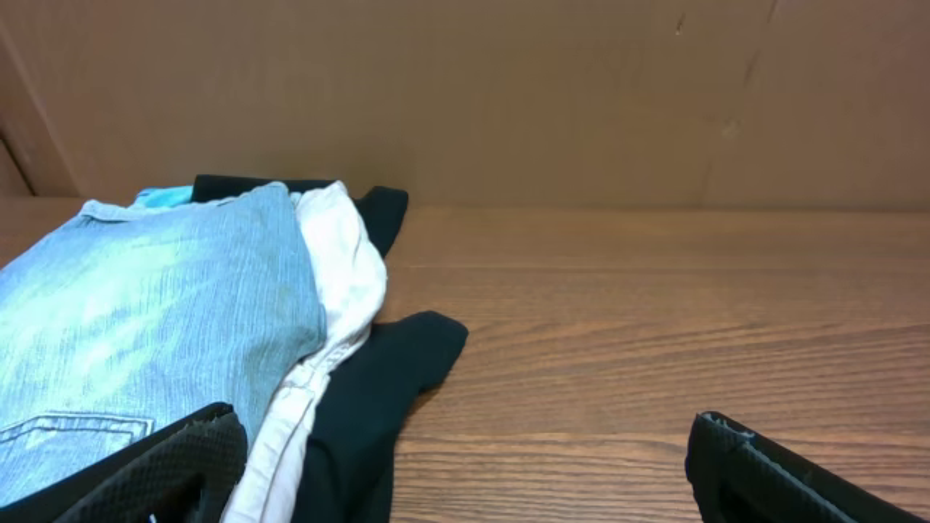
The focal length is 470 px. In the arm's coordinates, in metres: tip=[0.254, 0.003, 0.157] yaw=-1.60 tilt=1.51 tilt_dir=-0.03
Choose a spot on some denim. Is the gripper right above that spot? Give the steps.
Denim: at (131, 327)
Spot straight below the gripper: below the image
Gap right in the image: about -0.190 m
Gap up in the image: about 0.151 m
Image right, in the arm's axes = (cos(yaw), sin(yaw)) = (cos(-1.60), sin(-1.60)) = (-0.029, -1.000)
Image up, in the arm's axes = (-sin(yaw), cos(yaw)) = (1.000, -0.029)
Move = gap right * image right + gap up * image up = -0.190 * (-0.029, -1.000) + 0.151 * (1.000, -0.029) = (0.157, 0.186) m
New position = tip + move = (0.254, 0.003) + (0.157, 0.186) = (0.411, 0.189) m
Length of the move = sqrt(0.157^2 + 0.186^2) = 0.243 m
Lined up (within 0.02 m)? 0.243 >= 0.02, so no
